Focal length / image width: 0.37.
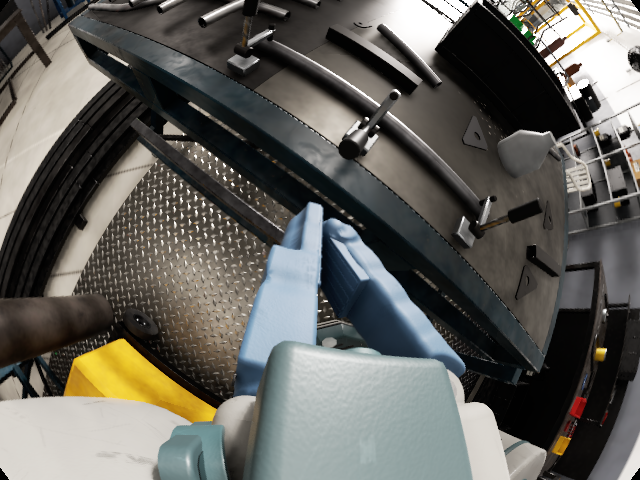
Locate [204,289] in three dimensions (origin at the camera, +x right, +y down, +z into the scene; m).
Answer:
(-0.583, 0.250, 1.080)

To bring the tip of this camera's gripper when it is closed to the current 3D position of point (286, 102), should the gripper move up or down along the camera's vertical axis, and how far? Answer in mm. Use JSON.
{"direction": "up", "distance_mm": 189}

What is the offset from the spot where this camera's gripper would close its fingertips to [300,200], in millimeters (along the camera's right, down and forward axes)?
(-36, -70, 308)

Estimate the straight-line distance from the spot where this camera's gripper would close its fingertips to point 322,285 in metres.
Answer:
0.042

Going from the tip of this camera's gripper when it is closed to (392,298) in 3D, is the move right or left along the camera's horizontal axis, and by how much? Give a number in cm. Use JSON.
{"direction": "right", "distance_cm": 3.2}

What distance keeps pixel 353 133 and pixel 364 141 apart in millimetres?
13

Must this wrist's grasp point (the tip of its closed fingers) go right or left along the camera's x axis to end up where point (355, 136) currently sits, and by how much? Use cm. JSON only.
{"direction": "right", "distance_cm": 3.5}

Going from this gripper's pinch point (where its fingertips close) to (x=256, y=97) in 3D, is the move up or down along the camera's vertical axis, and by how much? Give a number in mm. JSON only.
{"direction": "up", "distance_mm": 195}

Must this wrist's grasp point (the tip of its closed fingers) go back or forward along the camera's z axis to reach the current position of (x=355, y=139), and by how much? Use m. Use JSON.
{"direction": "forward", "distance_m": 0.043}

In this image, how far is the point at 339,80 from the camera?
0.297m

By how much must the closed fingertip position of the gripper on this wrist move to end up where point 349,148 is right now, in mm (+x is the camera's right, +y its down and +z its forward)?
(28, -72, 44)

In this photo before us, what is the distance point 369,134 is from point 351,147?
0.107 m

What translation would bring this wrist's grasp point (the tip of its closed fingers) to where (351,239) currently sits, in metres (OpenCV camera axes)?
(0.018, 0.007, -0.031)

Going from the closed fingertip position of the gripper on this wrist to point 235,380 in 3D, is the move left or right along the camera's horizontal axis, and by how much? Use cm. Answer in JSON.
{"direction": "left", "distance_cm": 2.2}

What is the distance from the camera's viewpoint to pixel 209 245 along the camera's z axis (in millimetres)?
1119

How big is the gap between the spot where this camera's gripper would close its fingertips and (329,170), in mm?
168

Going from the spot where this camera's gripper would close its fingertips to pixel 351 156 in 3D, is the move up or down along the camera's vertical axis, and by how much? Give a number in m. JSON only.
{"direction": "up", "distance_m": 0.066}

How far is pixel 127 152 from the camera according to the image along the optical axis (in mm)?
1048

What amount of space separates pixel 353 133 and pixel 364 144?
15 mm

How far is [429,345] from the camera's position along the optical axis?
76mm
